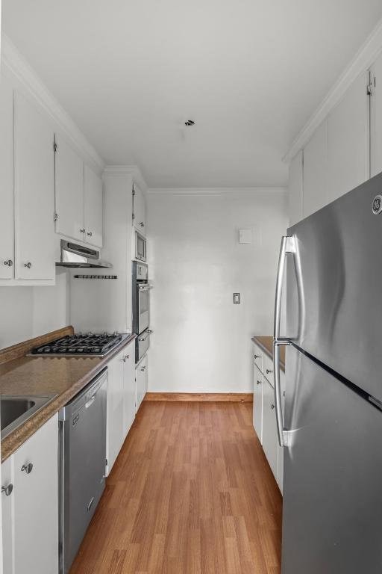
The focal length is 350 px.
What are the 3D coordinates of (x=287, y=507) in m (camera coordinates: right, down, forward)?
(0.37, 0.84, 1.36)

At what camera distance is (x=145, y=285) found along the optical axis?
11.6ft

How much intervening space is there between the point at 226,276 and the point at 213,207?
32.4 inches

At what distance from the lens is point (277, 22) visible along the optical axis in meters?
1.47

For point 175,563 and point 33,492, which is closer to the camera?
point 33,492

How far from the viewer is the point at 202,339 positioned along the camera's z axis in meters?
4.15

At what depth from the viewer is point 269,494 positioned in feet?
7.62

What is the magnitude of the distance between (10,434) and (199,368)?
311 cm

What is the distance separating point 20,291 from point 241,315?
249 cm

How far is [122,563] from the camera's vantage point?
1754mm

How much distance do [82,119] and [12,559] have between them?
2.33 meters

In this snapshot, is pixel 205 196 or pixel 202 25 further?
pixel 205 196

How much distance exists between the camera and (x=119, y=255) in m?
3.25

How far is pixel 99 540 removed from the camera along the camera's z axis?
1904 millimetres

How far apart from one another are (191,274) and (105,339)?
5.36 ft

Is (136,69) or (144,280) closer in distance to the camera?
(136,69)

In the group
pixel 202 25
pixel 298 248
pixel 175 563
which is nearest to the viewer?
pixel 298 248

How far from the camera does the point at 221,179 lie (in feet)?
12.3

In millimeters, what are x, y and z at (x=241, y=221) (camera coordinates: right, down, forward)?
(585, -759, 4121)

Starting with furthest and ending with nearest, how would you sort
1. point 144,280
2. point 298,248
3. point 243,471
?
1. point 144,280
2. point 243,471
3. point 298,248

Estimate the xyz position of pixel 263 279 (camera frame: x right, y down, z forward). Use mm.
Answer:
(846, -82, 4125)

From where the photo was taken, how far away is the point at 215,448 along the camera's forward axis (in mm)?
2951

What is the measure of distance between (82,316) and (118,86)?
1970mm
